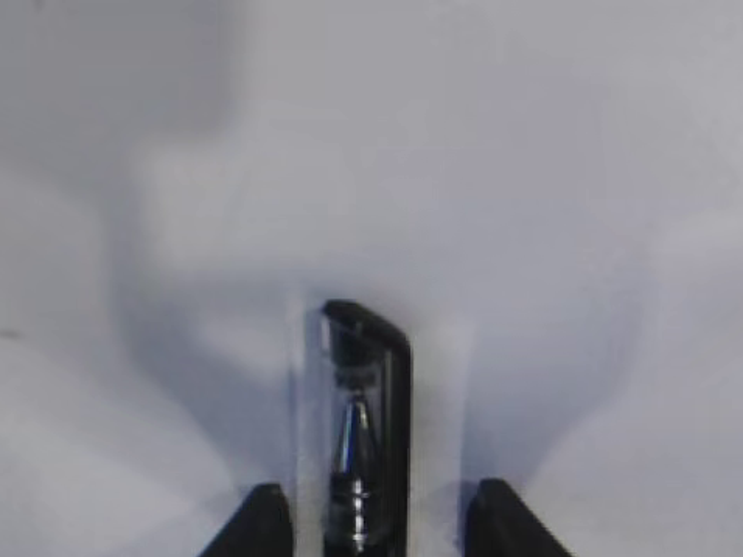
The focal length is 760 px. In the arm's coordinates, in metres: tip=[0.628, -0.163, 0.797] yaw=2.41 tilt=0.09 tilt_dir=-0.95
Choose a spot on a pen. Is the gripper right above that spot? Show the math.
Pen: at (369, 350)
Spot straight below the gripper: (373, 503)
Offset right in the image ≈ -0.001 m
Offset up in the image ≈ 0.028 m
Image right, in the arm's axes = (cos(yaw), sin(yaw)) = (cos(2.41), sin(2.41)) = (-0.744, 0.668)
Image up, in the arm's axes = (-sin(yaw), cos(yaw)) = (-0.668, -0.744)
Move = offset right · image right + offset up · image up = -0.001 · (-0.744, 0.668) + 0.028 · (-0.668, -0.744) = (-0.018, -0.021) m
Goal = tip + move = (0.628, -0.163) + (-0.018, -0.021) = (0.610, -0.184) m
Distance to move = √((-0.018)² + (-0.021)²) = 0.028 m
Lined up (within 0.02 m)? 0.028 ≥ 0.02, so no
